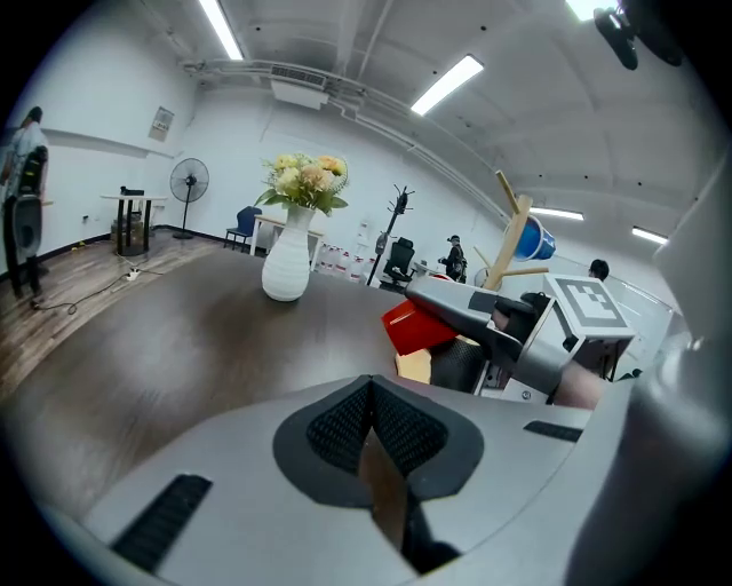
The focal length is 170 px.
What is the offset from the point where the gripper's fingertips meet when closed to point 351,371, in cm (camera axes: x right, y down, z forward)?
(-3.1, 6.7, 13.2)

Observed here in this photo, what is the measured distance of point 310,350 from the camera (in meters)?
0.25

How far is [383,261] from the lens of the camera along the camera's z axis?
3.39 meters

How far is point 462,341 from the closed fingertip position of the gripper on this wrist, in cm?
11.6

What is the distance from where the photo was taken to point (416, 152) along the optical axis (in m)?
2.52

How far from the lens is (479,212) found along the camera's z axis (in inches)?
141.80

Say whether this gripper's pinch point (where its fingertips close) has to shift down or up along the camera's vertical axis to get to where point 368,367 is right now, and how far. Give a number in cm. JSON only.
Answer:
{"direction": "down", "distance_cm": 7.0}

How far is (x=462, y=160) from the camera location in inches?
113.88

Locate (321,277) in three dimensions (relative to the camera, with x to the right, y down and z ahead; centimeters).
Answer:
(-15.5, -4.5, 58.3)

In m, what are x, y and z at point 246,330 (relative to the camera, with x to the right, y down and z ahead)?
(-0.188, 0.062, 0.234)

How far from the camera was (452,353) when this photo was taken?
0.16 m

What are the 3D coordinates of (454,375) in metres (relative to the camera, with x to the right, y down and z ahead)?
(0.086, 0.084, 0.149)

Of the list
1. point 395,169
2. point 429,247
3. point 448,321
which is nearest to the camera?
point 448,321

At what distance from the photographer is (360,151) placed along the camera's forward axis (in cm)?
262.6

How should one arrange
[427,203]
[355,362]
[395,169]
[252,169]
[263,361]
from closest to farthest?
1. [263,361]
2. [355,362]
3. [252,169]
4. [395,169]
5. [427,203]

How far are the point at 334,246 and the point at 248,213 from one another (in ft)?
5.09

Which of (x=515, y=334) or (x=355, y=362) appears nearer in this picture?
(x=515, y=334)

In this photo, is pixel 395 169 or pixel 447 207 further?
pixel 447 207

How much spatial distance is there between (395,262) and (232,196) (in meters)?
3.27

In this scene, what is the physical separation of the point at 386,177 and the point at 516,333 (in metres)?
3.54

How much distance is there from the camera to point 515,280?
3594 mm

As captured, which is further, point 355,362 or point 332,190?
point 332,190

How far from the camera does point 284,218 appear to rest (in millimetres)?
2764

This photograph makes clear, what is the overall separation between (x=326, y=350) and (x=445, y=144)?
4.23 m

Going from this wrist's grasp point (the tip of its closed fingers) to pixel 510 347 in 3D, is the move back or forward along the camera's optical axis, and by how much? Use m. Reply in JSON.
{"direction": "back", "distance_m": 0.020}

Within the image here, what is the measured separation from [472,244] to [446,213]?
1135 mm

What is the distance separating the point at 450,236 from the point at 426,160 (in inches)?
67.36
